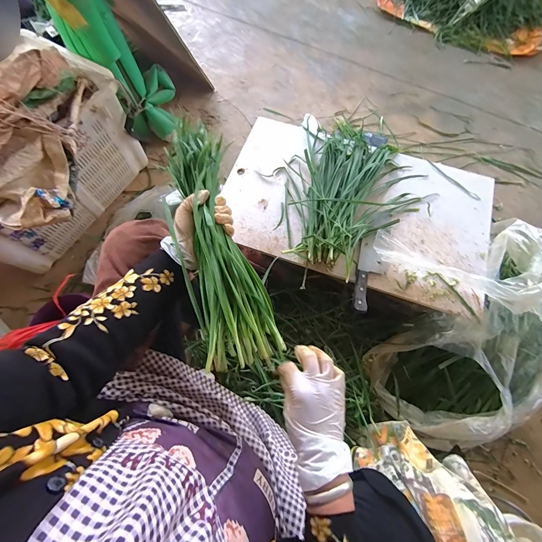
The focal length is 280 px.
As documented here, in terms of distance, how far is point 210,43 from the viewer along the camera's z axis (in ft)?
4.570

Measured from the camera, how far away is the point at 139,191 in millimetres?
1096

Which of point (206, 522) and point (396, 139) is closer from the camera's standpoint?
point (206, 522)

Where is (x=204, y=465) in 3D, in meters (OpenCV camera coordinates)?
(-0.084, 0.244, 0.346)

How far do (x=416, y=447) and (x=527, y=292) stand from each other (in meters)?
0.389

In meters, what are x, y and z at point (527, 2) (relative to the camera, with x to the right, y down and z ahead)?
(1.226, -1.281, 1.321)

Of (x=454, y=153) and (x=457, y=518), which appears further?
(x=454, y=153)

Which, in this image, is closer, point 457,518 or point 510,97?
point 457,518

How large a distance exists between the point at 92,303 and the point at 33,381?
11.6cm

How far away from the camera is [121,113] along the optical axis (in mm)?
889

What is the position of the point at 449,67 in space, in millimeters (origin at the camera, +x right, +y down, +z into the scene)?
(856, -975, 1325)

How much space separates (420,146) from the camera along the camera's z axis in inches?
45.55

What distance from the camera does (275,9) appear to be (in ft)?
4.634

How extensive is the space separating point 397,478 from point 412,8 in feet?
6.650

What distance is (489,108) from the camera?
123.9 cm

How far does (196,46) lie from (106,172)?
0.929 m

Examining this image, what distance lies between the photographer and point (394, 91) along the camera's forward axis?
1.275m

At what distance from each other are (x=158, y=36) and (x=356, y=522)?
148.4 cm

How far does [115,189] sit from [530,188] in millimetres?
1591

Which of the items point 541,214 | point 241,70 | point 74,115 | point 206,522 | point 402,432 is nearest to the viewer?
point 206,522

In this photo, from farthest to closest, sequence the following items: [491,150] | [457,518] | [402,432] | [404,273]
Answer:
[491,150], [404,273], [402,432], [457,518]

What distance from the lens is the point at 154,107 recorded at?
1089mm

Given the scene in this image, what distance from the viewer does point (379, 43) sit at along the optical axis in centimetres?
137.9
